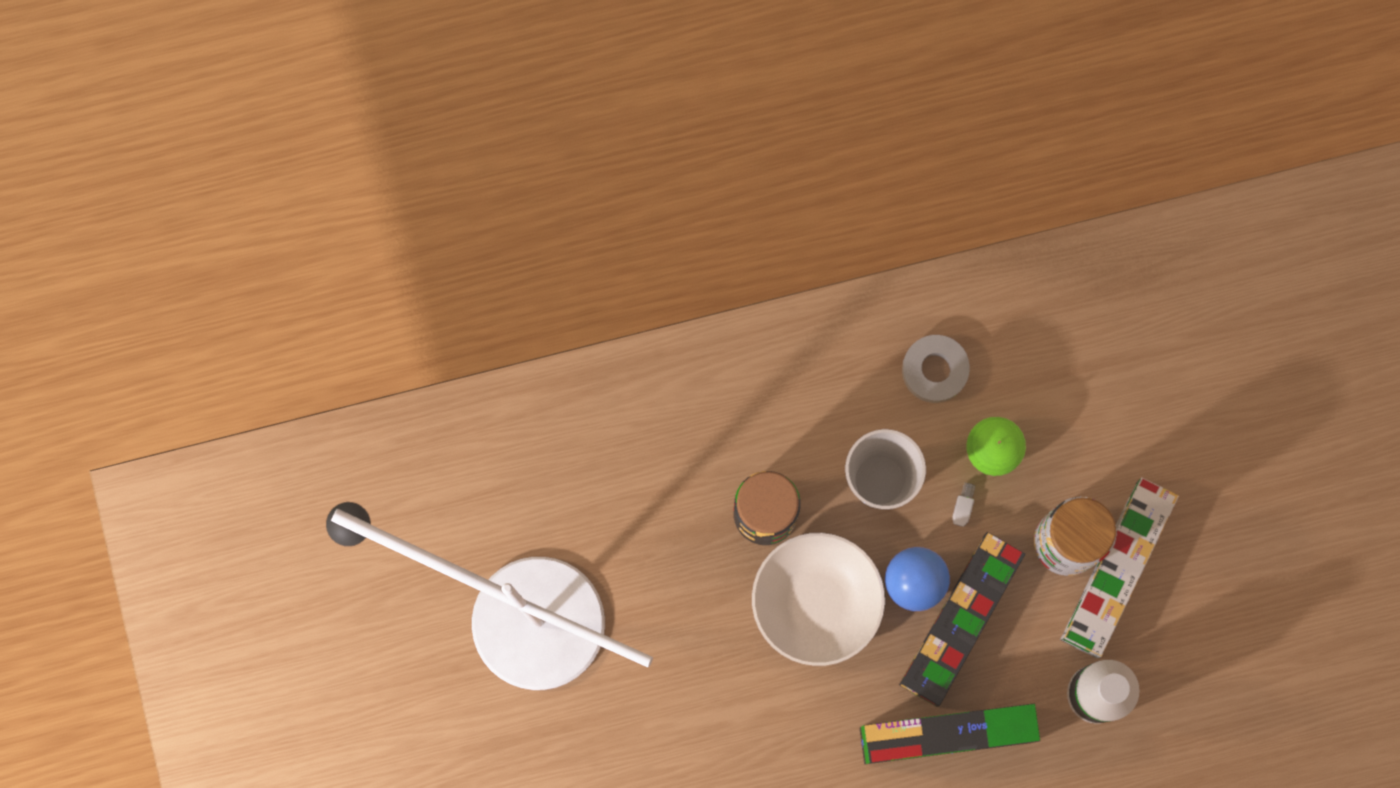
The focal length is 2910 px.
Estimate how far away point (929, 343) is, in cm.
309.0
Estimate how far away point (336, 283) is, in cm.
384.6
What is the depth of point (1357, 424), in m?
3.096
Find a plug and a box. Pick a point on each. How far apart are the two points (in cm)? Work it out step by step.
Plug: pixel (964, 505), depth ≈ 307.3 cm
Box: pixel (949, 733), depth ≈ 296.2 cm
Offset in the image plane ≈ 22.9 cm
Depth offset = 307.3 - 296.2 = 11.1 cm
Straight-line distance = sqrt(offset in the image plane^2 + depth offset^2) = sqrt(22.9^2 + 11.1^2) = 25.4 cm
